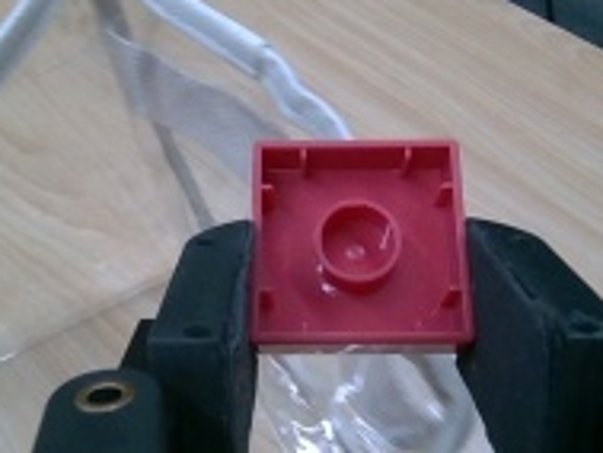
Q: how far is it the spot at <464, 244> to the spot at <515, 441>
I need it in cm. Answer in JSON.
A: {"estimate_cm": 3}
Q: Is the spot at <253, 135> more distant from the camera than 40 cm? Answer in JSON.
A: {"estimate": false}
Q: how far is it the spot at <285, 422> to the spot at <145, 49>
I need it in cm. Answer in JSON.
A: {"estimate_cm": 19}
Q: I'd like the distance from the camera to the spot at <106, 384>. I need it in cm. Answer in JSON.
A: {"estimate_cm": 7}
Q: distance from the spot at <304, 400> to the spot at <106, 384>, in cm? Answer in JSON.
A: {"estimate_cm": 28}
Q: From the camera, how far is the spot at <304, 400>, in cm? Answer in JSON.
A: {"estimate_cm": 34}
Q: Where along the depth axis is the spot at <464, 244>, counting from the camera, in cm? Answer in JSON.
A: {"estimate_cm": 10}
